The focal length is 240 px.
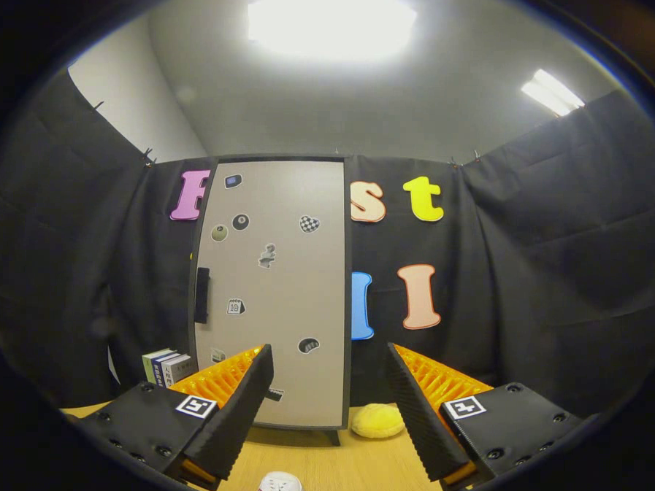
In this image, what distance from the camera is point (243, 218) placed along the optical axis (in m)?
0.554

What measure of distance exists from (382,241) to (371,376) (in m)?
0.719

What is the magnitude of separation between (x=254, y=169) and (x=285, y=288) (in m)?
0.367

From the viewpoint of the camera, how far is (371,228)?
110.1cm

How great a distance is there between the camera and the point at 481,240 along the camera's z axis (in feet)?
2.857

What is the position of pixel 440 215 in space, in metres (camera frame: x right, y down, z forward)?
(0.541, -0.169, 1.052)

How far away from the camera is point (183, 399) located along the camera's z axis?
2.52 inches

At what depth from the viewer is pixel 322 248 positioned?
538mm

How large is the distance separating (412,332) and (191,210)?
4.106 ft

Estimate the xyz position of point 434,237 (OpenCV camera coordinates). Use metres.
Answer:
(0.497, -0.046, 1.042)

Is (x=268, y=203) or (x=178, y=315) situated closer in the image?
(x=268, y=203)

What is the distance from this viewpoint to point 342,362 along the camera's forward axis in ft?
1.581

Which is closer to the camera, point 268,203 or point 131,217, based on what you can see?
point 268,203

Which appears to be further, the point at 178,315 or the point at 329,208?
the point at 178,315

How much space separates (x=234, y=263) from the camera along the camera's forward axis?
52.3 cm

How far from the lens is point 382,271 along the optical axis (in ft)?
3.463

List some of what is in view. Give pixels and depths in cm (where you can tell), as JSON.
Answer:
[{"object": "black cloth wall", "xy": [557, 273]}, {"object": "table", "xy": [337, 469]}, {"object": "cabinet", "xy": [283, 288], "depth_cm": 51.3}, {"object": "dark handle", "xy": [201, 295], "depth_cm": 48.6}, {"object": "white shoe", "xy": [279, 489]}]

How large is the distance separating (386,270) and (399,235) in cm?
19.8
